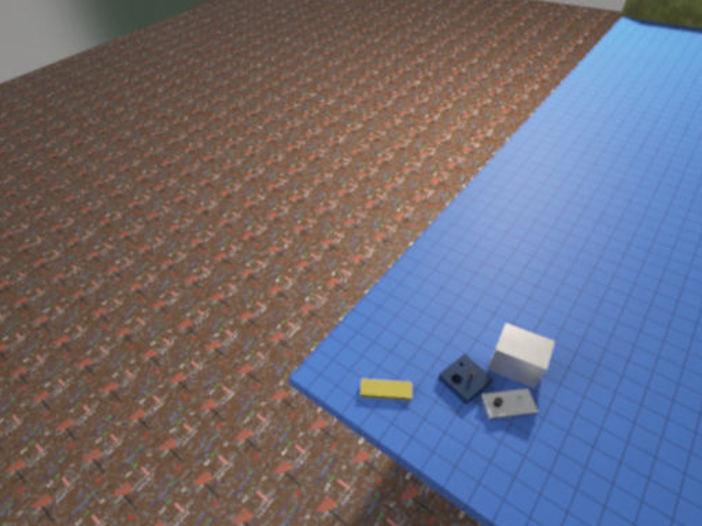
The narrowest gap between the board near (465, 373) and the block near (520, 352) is 1.6 cm.
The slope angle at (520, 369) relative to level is 90 degrees.
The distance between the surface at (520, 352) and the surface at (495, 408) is 9.4 cm.
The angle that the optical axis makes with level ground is 46 degrees.
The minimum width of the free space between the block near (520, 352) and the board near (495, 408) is 1.3 cm.
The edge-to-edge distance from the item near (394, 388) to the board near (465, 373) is 4.6 cm.
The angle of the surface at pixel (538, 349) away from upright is 90 degrees.
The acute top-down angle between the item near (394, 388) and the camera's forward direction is 84 degrees.
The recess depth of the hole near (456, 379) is 1.4 cm.
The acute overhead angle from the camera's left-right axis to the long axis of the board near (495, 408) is 7 degrees.
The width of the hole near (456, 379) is 1.8 cm.
